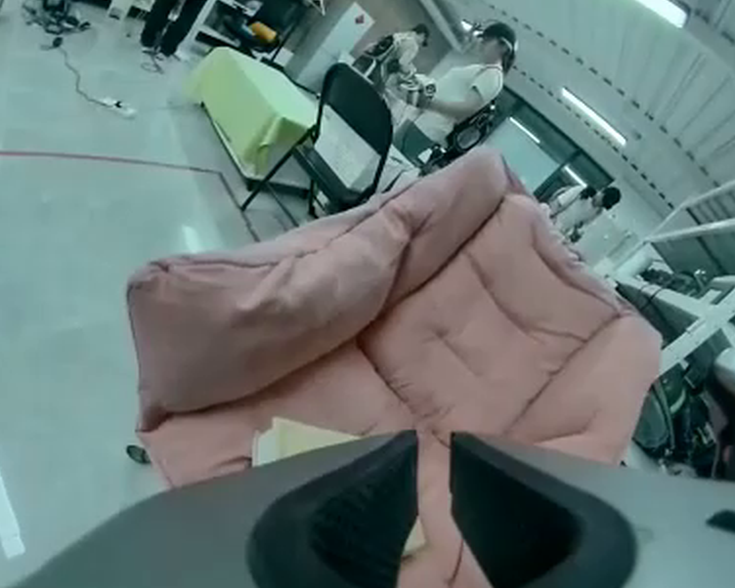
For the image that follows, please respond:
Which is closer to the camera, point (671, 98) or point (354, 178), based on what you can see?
point (354, 178)

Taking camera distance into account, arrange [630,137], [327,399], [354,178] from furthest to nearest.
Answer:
[630,137] → [354,178] → [327,399]

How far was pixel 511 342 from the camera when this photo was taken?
0.58m

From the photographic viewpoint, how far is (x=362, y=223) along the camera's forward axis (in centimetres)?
47.1

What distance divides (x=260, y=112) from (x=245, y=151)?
0.680ft

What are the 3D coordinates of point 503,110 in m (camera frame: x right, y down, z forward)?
(2.124, -3.083, 4.037)

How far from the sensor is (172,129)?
4.856ft

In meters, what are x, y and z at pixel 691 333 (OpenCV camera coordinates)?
(0.773, 0.104, 0.451)

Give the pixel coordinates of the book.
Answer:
(305, 440)

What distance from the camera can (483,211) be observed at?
1.914 ft

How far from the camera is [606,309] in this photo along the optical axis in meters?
0.53

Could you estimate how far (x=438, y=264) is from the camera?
0.59 metres

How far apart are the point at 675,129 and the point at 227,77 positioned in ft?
14.91

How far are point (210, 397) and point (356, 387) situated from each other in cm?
25.7

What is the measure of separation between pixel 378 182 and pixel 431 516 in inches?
42.01

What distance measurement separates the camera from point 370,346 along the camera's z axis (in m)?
0.57

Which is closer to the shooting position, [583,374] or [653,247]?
[583,374]

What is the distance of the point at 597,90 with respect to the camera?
2848 millimetres
